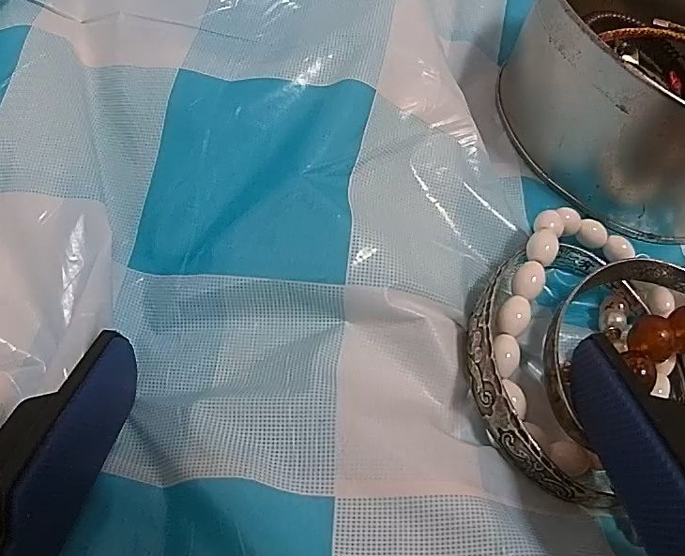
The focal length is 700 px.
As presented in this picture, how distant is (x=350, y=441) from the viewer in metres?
0.09

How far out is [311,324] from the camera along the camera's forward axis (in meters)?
0.10

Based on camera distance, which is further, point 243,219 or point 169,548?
point 243,219

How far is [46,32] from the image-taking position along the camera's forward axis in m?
0.12

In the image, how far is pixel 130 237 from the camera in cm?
10.8

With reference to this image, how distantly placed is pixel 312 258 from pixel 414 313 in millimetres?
21

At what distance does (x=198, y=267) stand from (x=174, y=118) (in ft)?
0.11

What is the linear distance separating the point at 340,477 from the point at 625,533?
0.162 feet

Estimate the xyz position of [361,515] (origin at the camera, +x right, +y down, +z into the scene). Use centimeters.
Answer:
(0.3, 3.5, 8.2)

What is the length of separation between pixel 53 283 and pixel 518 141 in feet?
0.36

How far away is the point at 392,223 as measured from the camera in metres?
0.11

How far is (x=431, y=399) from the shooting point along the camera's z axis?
0.10 m

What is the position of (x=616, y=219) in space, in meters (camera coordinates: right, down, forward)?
(0.064, -0.012, 0.127)

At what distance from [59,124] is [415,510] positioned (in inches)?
3.86

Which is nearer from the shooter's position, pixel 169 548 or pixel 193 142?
pixel 169 548

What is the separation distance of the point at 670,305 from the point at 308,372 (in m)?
0.07

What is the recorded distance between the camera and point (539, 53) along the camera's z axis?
0.12 m

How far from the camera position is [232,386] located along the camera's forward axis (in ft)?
0.31

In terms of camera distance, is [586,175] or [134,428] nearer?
[134,428]

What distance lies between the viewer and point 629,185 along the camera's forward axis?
0.12 meters

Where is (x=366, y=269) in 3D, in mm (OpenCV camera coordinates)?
(4, -1, 104)
